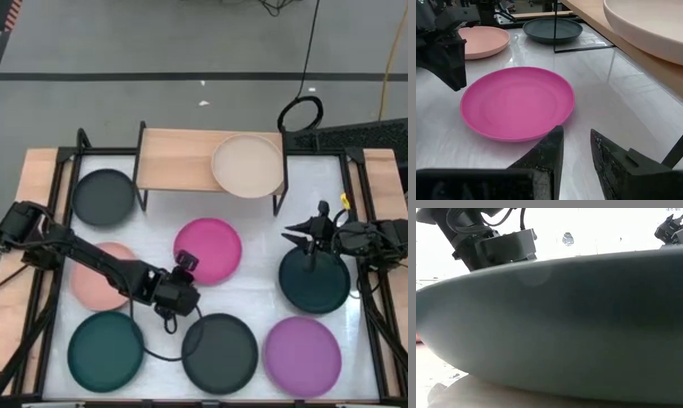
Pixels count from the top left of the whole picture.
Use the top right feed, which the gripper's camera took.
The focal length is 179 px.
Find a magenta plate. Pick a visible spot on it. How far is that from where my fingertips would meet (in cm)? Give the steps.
Where the fingertips would meet: pixel (574, 131), depth ~ 10.9 cm
Magenta plate: pixel (517, 103), depth ~ 33.9 cm
Forward = object depth - fingertip depth = 33.9 - 10.9 = 23.0 cm
Right of the fingertips ~ -8.5 cm
Down from the fingertips ~ -1.4 cm
Distance = sqrt(forward**2 + right**2 + down**2) = sqrt(23.0**2 + (-8.5)**2 + (-1.4)**2) = 24.6 cm
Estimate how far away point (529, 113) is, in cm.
32.2
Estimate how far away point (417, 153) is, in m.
0.257
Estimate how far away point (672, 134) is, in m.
0.302
